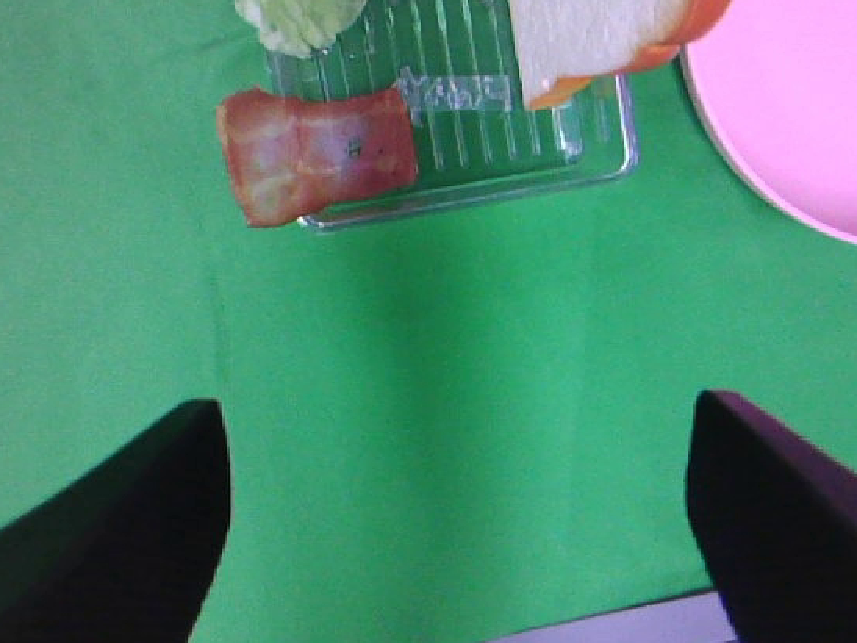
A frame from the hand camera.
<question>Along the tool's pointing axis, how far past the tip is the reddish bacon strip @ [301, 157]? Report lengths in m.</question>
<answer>~0.182 m.</answer>
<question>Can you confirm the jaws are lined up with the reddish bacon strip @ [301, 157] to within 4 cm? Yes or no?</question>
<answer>No.</answer>
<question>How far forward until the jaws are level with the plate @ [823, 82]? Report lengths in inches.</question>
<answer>~9.9 in.</answer>
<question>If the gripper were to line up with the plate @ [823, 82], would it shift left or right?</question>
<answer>Right.</answer>
